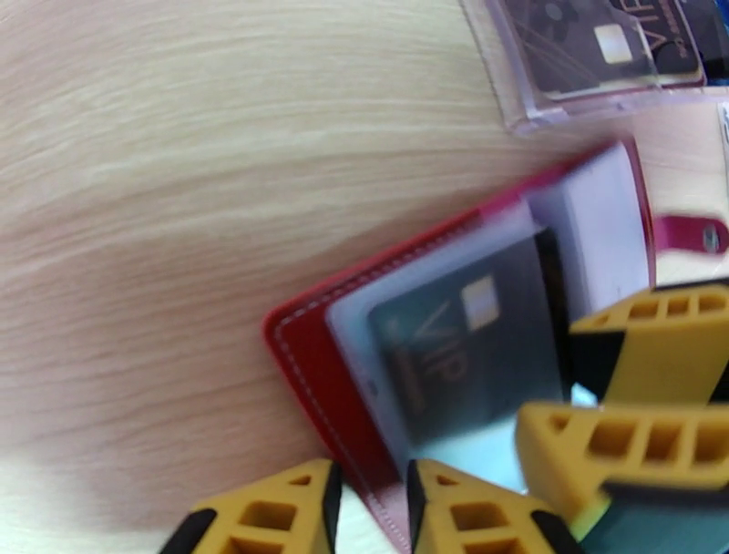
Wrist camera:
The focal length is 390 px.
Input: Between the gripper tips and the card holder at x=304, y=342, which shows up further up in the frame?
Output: the card holder at x=304, y=342
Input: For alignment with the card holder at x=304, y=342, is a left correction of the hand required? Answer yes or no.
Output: yes
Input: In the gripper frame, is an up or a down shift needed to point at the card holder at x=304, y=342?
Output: up
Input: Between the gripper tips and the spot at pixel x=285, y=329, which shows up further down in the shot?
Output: the gripper tips
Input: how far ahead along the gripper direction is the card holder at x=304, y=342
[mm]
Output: 9
